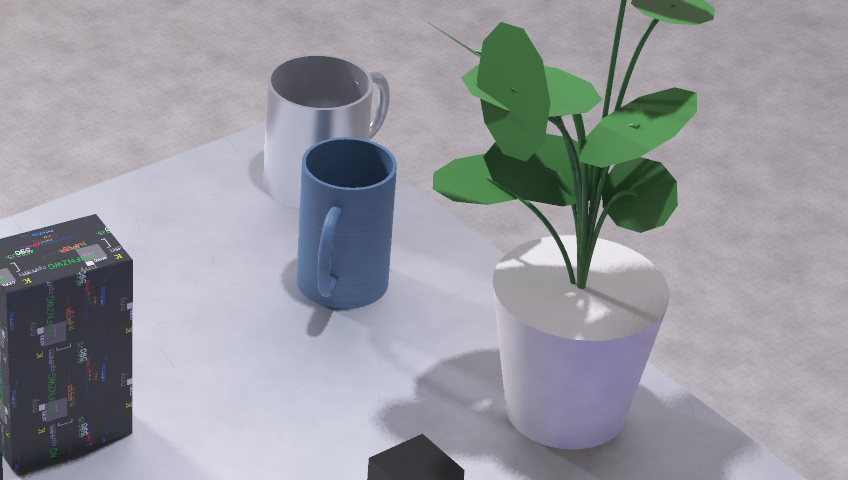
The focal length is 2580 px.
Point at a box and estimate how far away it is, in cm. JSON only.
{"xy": [64, 340], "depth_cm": 183.5}
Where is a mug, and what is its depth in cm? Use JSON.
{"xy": [315, 114], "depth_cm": 211.8}
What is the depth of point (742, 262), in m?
3.67
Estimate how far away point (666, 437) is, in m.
1.96
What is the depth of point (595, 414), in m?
1.92
